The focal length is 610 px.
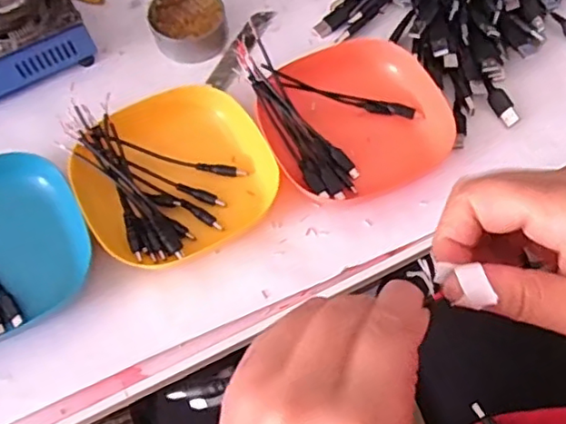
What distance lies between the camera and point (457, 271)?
0.237 metres

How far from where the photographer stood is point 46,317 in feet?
1.460

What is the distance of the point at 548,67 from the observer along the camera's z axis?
1.689 feet

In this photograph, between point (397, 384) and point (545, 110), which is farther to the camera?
point (545, 110)

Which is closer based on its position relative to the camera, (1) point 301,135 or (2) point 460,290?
(2) point 460,290

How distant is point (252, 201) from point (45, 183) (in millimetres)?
155

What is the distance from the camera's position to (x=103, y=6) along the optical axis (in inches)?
23.14

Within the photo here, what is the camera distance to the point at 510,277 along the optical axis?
0.756ft

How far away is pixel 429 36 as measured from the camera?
513mm

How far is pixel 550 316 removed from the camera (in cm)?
22.6

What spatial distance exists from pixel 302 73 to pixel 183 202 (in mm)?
149

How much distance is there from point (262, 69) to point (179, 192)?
0.116 meters

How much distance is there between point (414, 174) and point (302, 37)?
0.170m

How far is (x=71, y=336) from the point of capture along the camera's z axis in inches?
17.18

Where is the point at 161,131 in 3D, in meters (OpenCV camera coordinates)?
(-0.093, -0.062, 0.496)

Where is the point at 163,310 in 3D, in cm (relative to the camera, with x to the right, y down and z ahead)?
(-8.4, 7.1, 44.2)

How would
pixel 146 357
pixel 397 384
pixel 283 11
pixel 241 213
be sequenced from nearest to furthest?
pixel 397 384
pixel 146 357
pixel 241 213
pixel 283 11

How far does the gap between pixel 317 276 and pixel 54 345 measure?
0.619 ft

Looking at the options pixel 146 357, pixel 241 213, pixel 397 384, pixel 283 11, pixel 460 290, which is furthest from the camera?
pixel 283 11

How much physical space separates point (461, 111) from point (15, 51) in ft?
1.181

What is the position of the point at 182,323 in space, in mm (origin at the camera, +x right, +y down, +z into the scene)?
(-70, 80, 437)

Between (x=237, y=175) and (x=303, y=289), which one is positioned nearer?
(x=303, y=289)

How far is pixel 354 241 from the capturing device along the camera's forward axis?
0.453m
